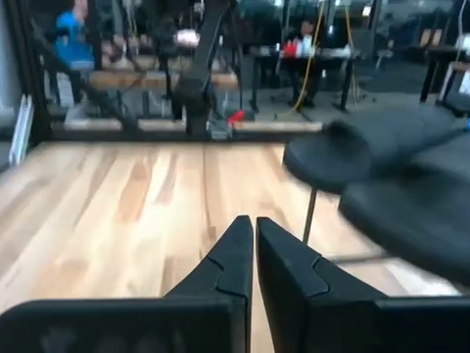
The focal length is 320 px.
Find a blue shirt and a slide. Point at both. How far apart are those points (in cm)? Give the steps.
Blue shirt: pixel (73, 50), depth ≈ 198.0 cm
Slide: pixel (363, 145), depth ≈ 23.8 cm
Difference in the image plane ≈ 131.2 cm
Depth difference = 198.0 − 23.8 = 174.2 cm
Total distance = √(difference in the image plane² + depth difference²) = √(131.2² + 174.2²) = 218.1 cm
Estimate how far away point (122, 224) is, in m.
0.462
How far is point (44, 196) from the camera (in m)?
0.524
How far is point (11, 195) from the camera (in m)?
0.523
